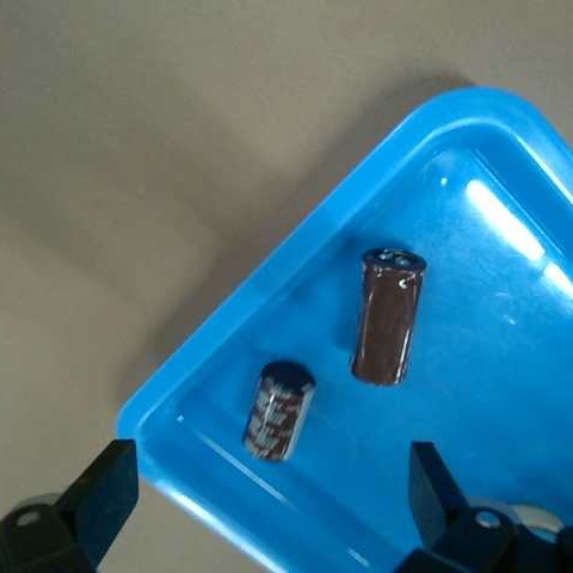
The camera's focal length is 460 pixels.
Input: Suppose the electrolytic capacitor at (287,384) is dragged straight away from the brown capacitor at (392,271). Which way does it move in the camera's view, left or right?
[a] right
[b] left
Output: [b] left
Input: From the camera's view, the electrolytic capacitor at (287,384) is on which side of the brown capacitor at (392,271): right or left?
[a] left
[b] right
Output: [a] left
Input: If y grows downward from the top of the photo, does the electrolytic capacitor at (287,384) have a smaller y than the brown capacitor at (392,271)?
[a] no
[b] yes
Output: [a] no
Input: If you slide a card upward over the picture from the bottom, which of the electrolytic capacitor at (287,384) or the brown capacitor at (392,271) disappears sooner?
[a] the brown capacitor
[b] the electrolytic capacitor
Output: [b] the electrolytic capacitor
